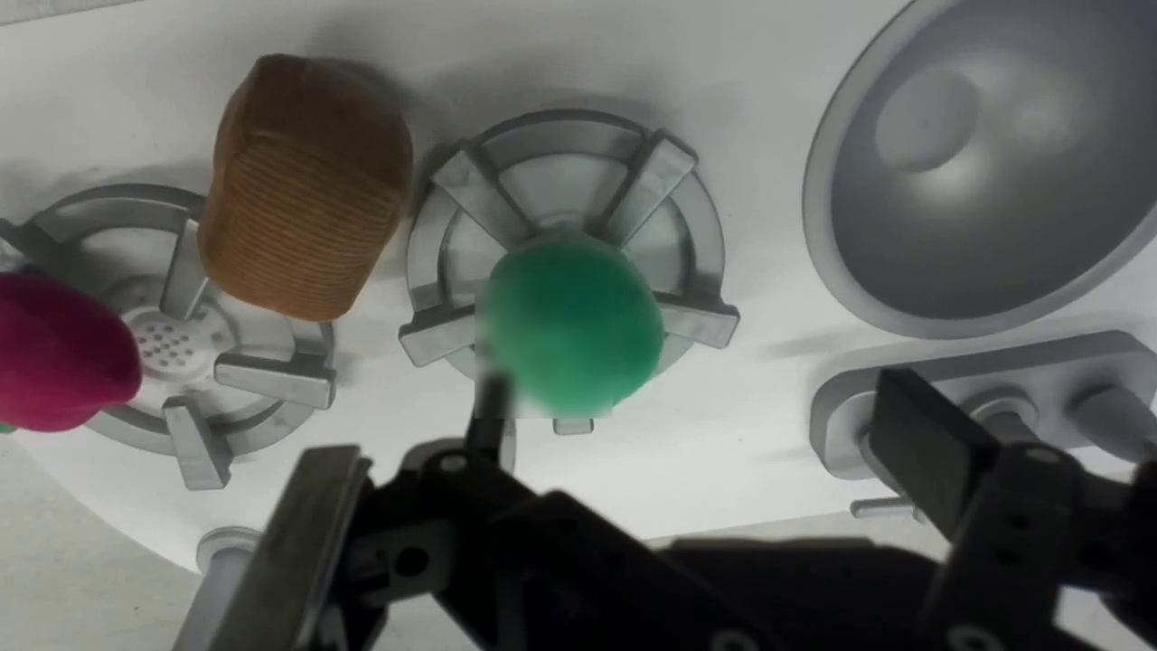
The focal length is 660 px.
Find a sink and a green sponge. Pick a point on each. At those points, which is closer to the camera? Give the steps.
Sink: at (914, 245), depth ≈ 28.1 cm
Green sponge: at (579, 326), depth ≈ 19.7 cm
Compare the depths: 19.7 < 28.1
Closer: green sponge
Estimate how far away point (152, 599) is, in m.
1.09
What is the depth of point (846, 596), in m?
0.09
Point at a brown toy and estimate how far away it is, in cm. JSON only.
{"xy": [306, 190], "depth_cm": 19.3}
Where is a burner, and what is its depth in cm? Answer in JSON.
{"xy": [652, 185], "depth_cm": 24.2}
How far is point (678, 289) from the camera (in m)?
0.28
